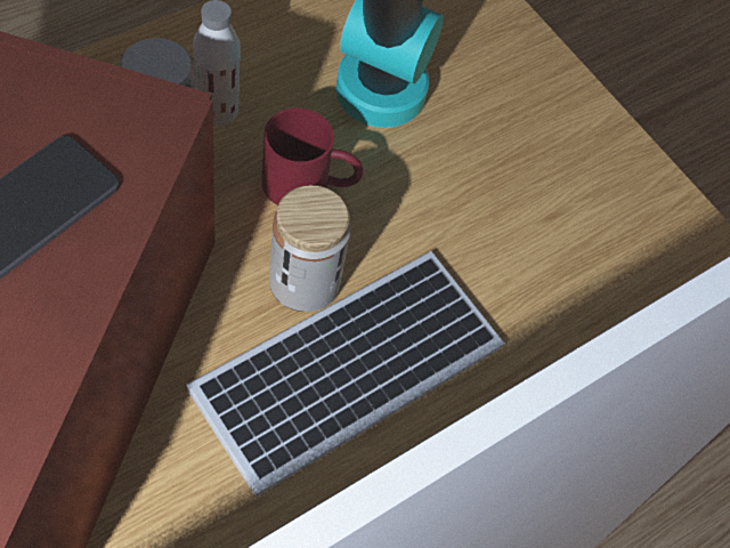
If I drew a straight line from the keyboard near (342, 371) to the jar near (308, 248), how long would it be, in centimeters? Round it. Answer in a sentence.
The distance is about 14 centimeters.
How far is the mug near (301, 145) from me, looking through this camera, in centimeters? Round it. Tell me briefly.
About 118 centimeters.
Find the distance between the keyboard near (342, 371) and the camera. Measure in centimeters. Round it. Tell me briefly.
Roughly 106 centimeters from the viewpoint.
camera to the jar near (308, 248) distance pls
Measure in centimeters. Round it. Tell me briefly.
Around 99 centimeters.
